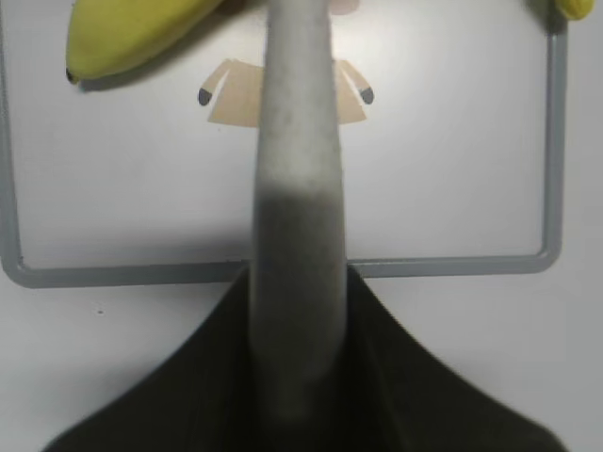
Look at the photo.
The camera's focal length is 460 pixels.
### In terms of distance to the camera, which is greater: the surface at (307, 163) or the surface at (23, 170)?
The surface at (23, 170)

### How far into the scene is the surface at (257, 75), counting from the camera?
17.5 cm

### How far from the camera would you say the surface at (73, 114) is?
17.6 cm

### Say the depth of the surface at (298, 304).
8.5 cm

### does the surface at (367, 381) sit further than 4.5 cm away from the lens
Yes

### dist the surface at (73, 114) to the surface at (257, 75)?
7.1 cm

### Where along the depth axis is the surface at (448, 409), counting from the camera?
6.4 cm

